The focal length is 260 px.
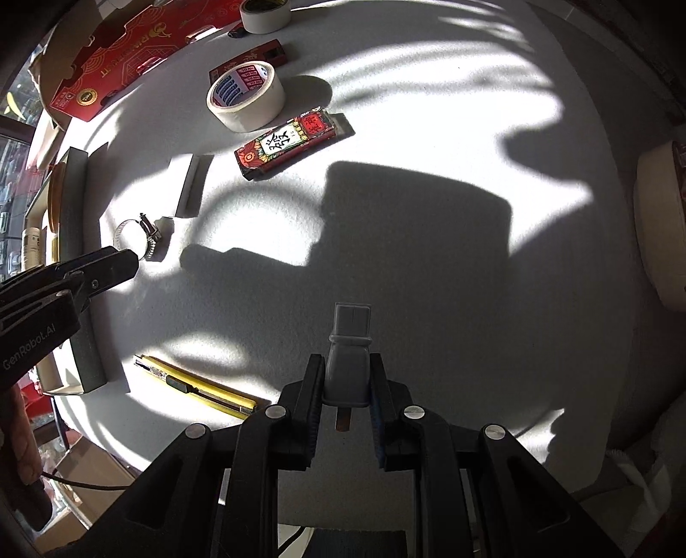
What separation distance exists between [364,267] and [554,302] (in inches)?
6.41

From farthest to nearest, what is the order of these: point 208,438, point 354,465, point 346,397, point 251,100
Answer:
point 354,465, point 251,100, point 346,397, point 208,438

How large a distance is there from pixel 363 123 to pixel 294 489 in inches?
12.92

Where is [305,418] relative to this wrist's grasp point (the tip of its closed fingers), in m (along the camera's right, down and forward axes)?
(-0.014, 0.002, -0.054)

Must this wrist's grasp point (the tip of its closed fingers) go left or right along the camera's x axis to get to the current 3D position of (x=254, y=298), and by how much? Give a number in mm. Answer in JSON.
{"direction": "left", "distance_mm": 71}

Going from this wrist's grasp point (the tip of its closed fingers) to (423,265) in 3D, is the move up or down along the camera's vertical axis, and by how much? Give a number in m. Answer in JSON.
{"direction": "up", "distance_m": 0.056}

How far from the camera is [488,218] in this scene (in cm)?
17.3

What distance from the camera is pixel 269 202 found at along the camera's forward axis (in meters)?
0.188

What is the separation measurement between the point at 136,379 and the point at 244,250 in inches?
7.84

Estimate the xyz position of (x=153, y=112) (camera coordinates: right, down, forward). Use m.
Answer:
(-0.229, -0.215, 0.196)

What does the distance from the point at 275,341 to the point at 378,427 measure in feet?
0.441

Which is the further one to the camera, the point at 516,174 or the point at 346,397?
the point at 516,174

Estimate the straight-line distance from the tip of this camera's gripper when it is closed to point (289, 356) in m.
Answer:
0.077

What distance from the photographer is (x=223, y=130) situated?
18.8 cm

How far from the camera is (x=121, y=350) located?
212 mm

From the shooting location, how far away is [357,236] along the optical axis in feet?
0.601

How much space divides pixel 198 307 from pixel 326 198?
137 mm

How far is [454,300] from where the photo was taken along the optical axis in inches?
7.03

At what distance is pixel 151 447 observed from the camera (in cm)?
21.6

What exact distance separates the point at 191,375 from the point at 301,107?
0.254 meters

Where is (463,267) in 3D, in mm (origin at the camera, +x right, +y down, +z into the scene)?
(85, -18, 177)

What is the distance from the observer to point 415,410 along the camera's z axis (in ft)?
0.251

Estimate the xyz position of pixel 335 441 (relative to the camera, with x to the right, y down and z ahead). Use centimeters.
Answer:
(-0.9, 12.0, 19.2)

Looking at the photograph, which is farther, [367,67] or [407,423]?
[367,67]

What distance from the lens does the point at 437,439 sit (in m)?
0.062

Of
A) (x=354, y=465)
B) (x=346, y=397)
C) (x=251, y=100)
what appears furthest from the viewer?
(x=354, y=465)
